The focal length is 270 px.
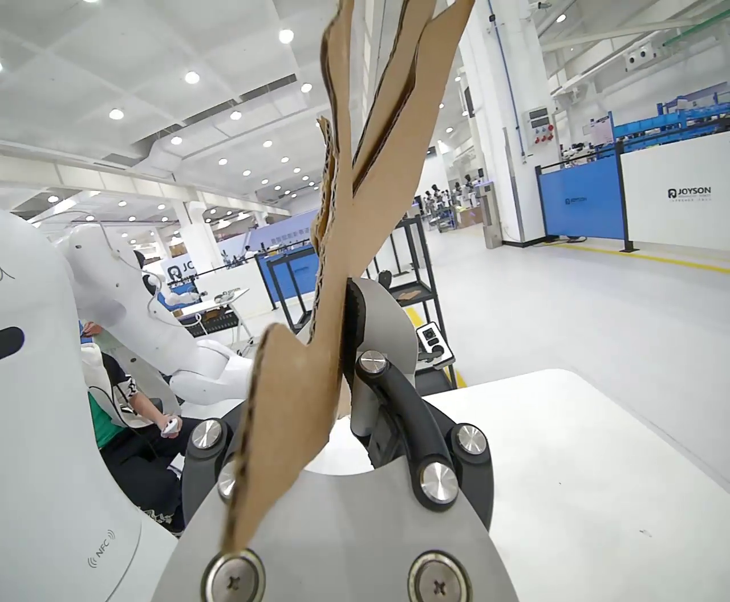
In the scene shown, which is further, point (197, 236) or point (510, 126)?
point (197, 236)

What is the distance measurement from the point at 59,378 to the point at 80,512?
0.449 ft

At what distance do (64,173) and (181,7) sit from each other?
2935 millimetres

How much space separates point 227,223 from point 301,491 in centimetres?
652.8

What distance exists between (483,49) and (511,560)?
5.06m

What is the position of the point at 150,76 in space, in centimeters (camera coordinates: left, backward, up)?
(232.1, -300.8, 260.1)

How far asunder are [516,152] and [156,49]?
4540 millimetres

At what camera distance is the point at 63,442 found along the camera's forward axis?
9.98 inches

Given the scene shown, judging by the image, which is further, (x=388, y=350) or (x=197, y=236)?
(x=197, y=236)

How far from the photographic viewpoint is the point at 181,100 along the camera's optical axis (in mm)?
3573

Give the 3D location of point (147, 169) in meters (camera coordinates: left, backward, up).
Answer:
(3.572, -4.749, 2.297)

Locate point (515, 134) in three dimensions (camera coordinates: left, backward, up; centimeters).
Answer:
(-229.4, -361.4, 227.8)

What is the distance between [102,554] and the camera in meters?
0.26

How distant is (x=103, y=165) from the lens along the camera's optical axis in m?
4.19

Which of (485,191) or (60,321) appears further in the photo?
(485,191)

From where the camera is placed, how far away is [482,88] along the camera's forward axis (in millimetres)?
3707

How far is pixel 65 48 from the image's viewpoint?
89.42 inches

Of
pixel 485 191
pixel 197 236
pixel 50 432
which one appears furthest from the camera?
pixel 197 236

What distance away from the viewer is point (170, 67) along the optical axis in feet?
9.86

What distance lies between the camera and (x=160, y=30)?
2519 millimetres

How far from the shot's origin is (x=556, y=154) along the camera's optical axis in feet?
11.91

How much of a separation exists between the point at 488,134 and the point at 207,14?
12.458 ft

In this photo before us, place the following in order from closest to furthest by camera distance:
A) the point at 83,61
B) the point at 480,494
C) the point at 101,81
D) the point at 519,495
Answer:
1. the point at 480,494
2. the point at 519,495
3. the point at 83,61
4. the point at 101,81
